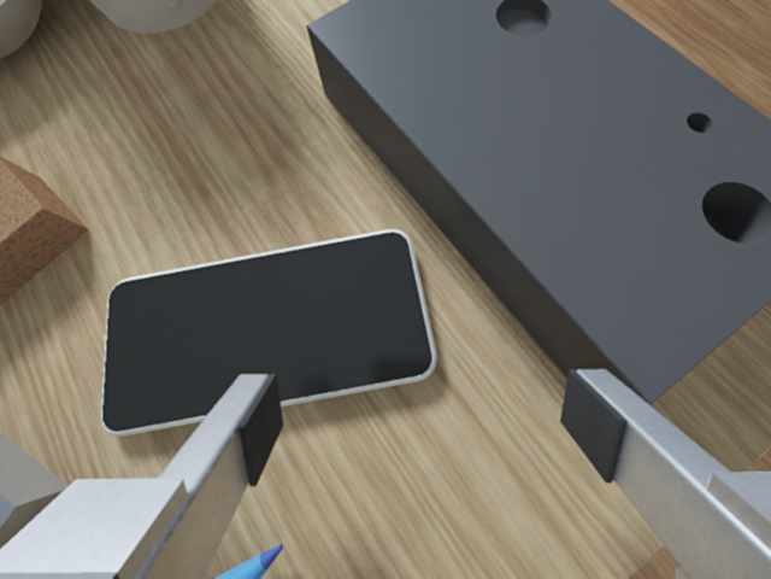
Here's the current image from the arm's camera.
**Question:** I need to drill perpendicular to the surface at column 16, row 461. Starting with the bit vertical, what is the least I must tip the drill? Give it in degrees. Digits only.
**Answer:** 90

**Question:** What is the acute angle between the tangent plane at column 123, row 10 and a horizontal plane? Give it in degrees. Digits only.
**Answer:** 82

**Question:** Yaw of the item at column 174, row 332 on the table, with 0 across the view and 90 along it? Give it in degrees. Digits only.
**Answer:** 10

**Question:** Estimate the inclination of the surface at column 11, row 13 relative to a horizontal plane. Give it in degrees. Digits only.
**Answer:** 61

